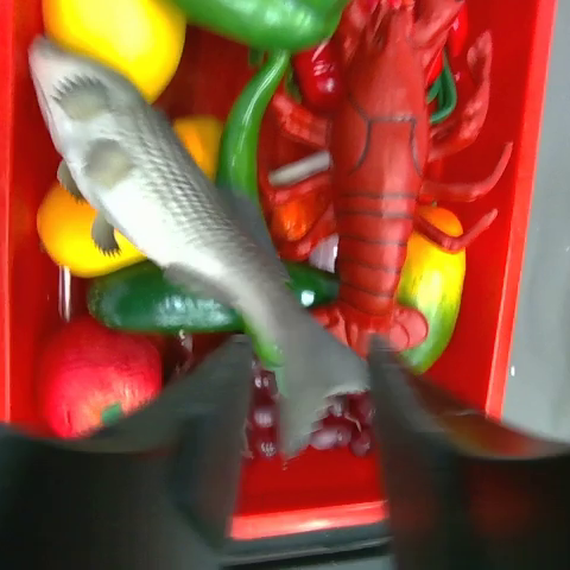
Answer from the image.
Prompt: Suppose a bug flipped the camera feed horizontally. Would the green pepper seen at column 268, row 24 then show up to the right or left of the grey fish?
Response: left

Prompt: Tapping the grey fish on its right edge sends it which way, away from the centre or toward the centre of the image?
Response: away from the centre

